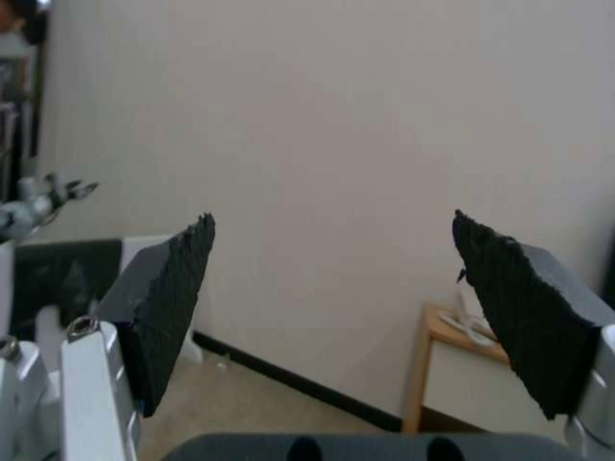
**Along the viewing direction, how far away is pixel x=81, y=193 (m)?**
Maybe 1.20 meters.

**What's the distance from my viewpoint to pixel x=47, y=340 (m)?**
I'd say 0.85 meters.

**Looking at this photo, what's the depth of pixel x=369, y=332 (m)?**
The depth is 1.21 meters.

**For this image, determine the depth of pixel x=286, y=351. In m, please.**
Estimated at 1.33 meters.

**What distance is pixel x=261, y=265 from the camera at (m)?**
Estimated at 1.34 meters.

